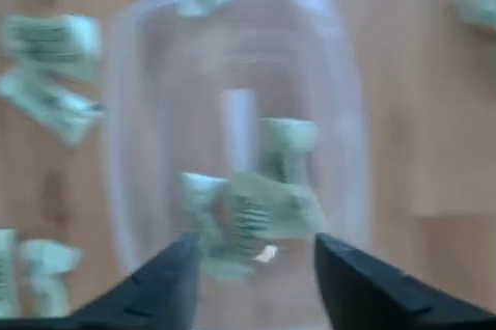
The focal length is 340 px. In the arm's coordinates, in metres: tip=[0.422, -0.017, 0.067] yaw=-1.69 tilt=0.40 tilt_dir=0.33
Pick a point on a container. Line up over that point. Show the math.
Container: at (266, 48)
Spot straight below the gripper: (271, 226)
Error right in the image ≈ -0.004 m
Error up in the image ≈ 0.090 m
Image right, in the arm's axes = (cos(yaw), sin(yaw)) = (cos(-1.69), sin(-1.69)) = (-0.119, -0.993)
Image up, in the arm's axes = (-sin(yaw), cos(yaw)) = (0.993, -0.119)
Move = error right × image right + error up × image up = -0.004 × (-0.119, -0.993) + 0.090 × (0.993, -0.119) = (0.090, -0.007) m
New position = tip + move = (0.422, -0.017) + (0.090, -0.007) = (0.512, -0.024) m
Distance to move = √(0.090² + (-0.007)²) = 0.090 m
Already lined up (within 0.02 m)? 0.090 ≥ 0.02, so no
